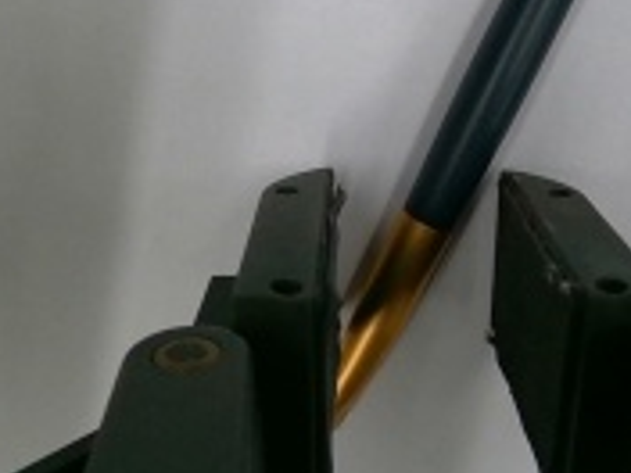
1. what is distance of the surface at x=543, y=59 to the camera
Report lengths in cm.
9.7
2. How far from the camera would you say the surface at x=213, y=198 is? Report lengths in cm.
11.0
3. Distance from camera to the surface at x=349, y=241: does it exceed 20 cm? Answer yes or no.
No.
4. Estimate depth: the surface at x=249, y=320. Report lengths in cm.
7.3
